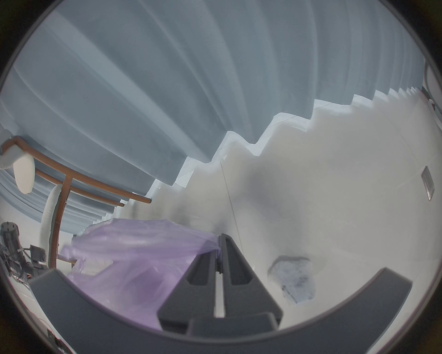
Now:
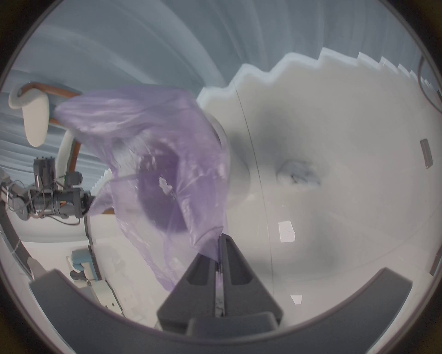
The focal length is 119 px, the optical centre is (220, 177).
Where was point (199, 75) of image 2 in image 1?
[179, 147]
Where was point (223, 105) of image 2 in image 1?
[207, 184]
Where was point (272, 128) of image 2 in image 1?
[262, 220]
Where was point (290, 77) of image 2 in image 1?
[280, 147]
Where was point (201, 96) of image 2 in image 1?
[182, 170]
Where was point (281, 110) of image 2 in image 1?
[272, 196]
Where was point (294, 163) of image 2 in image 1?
[286, 264]
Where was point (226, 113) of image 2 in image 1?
[210, 195]
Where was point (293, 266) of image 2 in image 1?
hidden
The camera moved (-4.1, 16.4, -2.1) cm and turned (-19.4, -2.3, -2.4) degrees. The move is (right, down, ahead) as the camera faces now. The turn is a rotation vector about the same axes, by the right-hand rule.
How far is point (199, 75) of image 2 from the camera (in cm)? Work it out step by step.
Match in image 1: (179, 147)
Lens distortion: too large to triangulate
Depth ≈ 38.9 cm
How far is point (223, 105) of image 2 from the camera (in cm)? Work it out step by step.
Match in image 1: (207, 184)
Lens distortion: too large to triangulate
Depth ≈ 43.0 cm
